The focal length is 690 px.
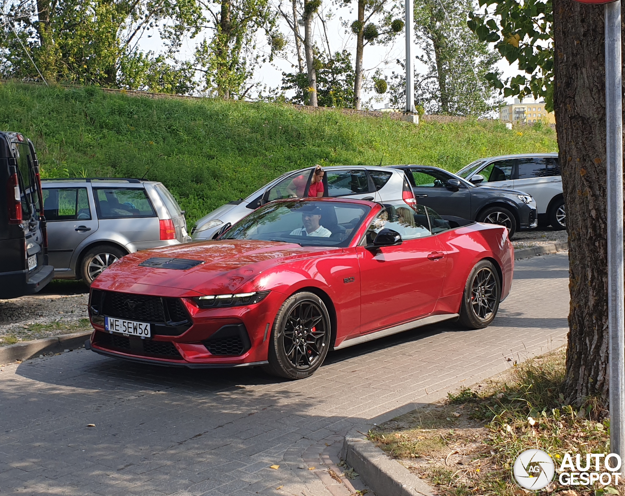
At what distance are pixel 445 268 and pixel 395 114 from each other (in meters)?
24.2

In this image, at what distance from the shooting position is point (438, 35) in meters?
56.3

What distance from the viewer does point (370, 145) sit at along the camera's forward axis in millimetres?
27234

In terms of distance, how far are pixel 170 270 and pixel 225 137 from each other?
18.6 metres

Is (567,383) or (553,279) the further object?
(553,279)

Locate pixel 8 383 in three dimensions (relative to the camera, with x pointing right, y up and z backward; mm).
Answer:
(-2663, -1186, -6078)

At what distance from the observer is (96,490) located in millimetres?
3836

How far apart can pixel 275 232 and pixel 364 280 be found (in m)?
1.14

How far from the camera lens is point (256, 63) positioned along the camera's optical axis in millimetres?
39812

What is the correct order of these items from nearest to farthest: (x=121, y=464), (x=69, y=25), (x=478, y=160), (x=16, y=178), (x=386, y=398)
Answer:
(x=121, y=464) < (x=386, y=398) < (x=16, y=178) < (x=478, y=160) < (x=69, y=25)

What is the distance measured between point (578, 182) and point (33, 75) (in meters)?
33.0

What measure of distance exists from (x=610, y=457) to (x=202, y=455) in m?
2.35

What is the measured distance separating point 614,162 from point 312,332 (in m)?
3.33

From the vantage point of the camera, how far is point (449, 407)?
15.8ft

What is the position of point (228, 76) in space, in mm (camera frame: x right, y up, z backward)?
(-4345, 8931, -36031)

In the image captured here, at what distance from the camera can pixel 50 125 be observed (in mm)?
21094

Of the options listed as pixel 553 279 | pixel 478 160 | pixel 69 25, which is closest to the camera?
pixel 553 279

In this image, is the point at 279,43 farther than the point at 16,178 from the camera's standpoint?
Yes

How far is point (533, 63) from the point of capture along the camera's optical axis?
6879 millimetres

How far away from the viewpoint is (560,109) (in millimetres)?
4297

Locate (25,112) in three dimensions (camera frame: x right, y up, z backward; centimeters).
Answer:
(-885, 419, -2139)

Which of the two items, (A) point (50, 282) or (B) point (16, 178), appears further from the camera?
(A) point (50, 282)

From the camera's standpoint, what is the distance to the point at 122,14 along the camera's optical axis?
35.3 m
